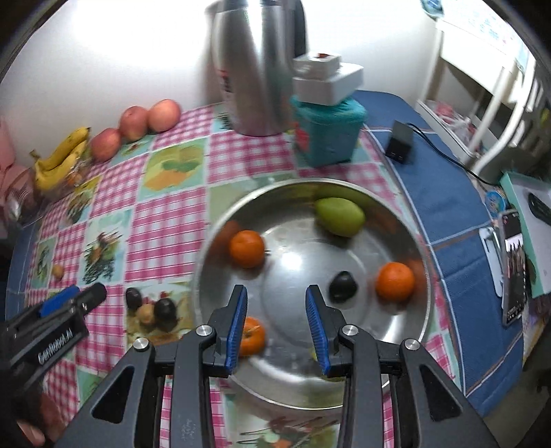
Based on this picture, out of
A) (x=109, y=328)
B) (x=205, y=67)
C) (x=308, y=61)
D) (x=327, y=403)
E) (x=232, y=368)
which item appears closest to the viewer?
(x=232, y=368)

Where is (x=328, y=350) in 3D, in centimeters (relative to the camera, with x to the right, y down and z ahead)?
(1.9, 4.0, 6.6)

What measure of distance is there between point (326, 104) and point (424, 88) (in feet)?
1.426

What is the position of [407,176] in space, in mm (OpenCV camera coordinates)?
(200, -91, 262)

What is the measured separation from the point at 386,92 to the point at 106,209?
671 mm

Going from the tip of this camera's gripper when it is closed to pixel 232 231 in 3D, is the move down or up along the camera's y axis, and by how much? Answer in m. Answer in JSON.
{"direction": "up", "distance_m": 0.043}

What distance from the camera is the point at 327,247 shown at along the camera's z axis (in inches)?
8.85

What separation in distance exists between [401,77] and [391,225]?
464mm

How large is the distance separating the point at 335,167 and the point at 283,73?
15.6 centimetres

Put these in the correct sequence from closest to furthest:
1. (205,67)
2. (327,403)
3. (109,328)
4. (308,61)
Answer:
(327,403) → (308,61) → (109,328) → (205,67)

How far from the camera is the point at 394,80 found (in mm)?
359

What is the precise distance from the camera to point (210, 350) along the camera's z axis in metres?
0.069

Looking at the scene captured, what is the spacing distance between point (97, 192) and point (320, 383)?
46.6cm

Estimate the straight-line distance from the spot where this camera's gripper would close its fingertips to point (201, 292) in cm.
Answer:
8.8

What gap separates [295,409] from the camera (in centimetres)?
12.7

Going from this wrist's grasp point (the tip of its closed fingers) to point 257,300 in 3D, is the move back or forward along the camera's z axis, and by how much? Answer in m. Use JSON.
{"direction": "forward", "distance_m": 0.075}

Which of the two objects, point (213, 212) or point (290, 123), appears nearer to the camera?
point (213, 212)

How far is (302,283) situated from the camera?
21.0 centimetres

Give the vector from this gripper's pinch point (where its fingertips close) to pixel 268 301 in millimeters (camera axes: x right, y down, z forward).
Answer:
(-7, 28, 74)

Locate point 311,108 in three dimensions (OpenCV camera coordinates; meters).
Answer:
(0.042, -0.146, 0.206)

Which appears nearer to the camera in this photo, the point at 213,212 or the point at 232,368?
the point at 232,368

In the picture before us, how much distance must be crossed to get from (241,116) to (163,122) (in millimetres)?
176

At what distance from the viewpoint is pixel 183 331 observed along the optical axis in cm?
19.2

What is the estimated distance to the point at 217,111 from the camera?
366 mm

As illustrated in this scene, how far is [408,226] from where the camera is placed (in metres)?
0.192

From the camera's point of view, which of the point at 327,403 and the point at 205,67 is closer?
the point at 327,403

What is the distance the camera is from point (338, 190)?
222 millimetres
